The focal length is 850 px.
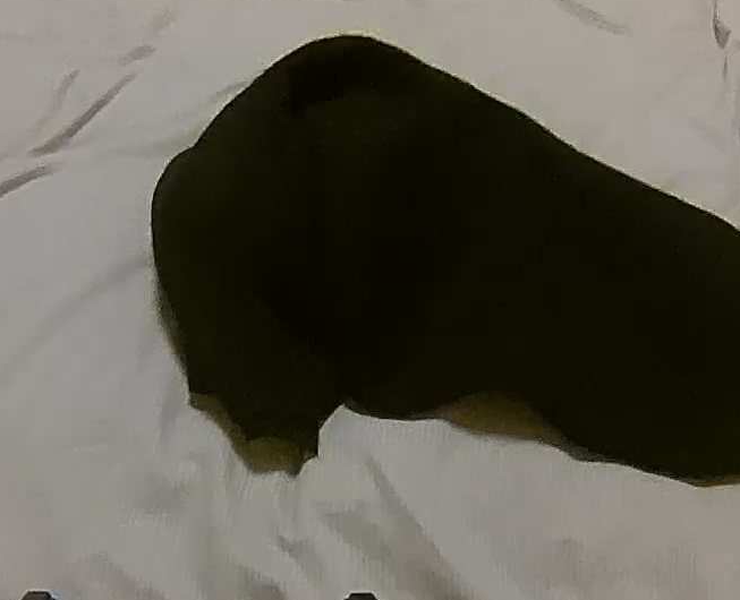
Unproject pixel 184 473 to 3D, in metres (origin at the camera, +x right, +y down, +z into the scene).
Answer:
(-0.106, 0.099, 0.472)

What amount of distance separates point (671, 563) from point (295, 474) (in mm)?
222

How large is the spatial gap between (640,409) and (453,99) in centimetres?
22.3

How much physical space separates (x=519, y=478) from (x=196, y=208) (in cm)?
23.9

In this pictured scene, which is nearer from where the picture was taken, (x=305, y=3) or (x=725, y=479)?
(x=725, y=479)

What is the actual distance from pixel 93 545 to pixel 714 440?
36.9 cm

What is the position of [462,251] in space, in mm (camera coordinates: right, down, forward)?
(58, -30, 528)

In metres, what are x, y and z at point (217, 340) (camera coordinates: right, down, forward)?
(-0.089, 0.023, 0.488)

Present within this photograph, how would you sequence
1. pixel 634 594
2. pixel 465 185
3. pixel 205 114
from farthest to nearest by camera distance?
pixel 205 114 → pixel 465 185 → pixel 634 594

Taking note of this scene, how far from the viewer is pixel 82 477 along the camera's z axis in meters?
0.471

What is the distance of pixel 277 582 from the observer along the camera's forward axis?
0.435 meters

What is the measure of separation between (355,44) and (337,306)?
162mm

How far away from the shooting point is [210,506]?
0.461 m

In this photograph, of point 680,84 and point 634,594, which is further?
point 680,84

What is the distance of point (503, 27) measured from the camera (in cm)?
78.1

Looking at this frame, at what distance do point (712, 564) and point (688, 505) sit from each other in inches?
1.52

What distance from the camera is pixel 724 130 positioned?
0.696 m

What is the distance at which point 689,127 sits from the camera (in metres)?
0.698

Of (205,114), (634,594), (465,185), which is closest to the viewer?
(634,594)

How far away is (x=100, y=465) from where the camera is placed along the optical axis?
0.475 metres

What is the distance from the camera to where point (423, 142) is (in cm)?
50.7

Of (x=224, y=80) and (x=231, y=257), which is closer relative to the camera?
(x=231, y=257)

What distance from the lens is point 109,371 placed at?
1.686 ft
